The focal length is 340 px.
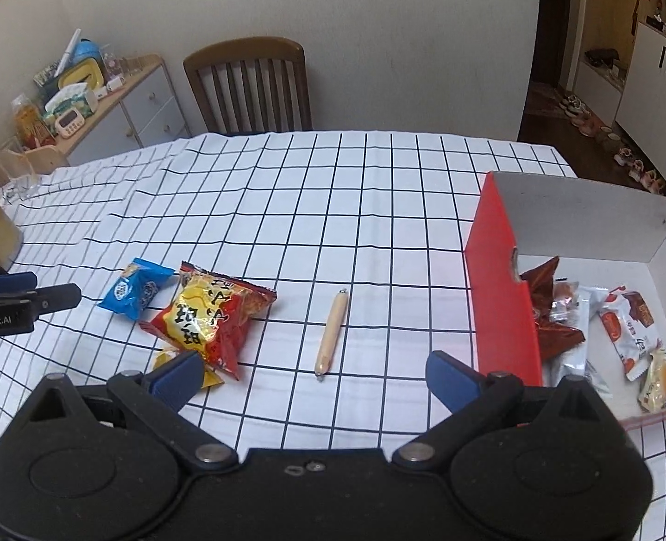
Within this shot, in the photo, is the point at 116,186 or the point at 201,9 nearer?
the point at 116,186

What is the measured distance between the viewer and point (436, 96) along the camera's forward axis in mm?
1045

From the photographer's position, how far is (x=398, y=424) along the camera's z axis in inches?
9.85

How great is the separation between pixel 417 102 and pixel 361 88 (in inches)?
7.79

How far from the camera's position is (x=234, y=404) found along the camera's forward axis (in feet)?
0.889

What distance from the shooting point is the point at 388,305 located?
31.8 cm

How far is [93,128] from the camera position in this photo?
2.200 ft

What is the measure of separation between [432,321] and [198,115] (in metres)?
1.209

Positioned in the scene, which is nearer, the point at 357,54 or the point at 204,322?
the point at 204,322

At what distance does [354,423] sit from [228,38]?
1.147 meters

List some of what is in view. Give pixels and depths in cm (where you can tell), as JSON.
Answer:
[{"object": "slim tan stick-shaped snack", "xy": [333, 330], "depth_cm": 29.9}, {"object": "silver packet", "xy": [575, 360], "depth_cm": 21.4}, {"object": "smaller yellow packet", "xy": [209, 376]}, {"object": "dark red foil packet", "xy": [557, 339], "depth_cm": 22.2}, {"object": "red-and-yellow chip bag", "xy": [210, 316], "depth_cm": 26.1}]

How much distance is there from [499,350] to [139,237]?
0.435 metres

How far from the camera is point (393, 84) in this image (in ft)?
3.359

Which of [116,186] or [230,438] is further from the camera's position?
[116,186]

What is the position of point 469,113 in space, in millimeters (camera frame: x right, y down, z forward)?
(495, -561, 1080)

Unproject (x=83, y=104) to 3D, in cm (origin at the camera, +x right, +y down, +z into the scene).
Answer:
(-66.1, -44.9, 66.2)

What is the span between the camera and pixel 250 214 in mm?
410

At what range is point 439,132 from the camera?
1.156 meters
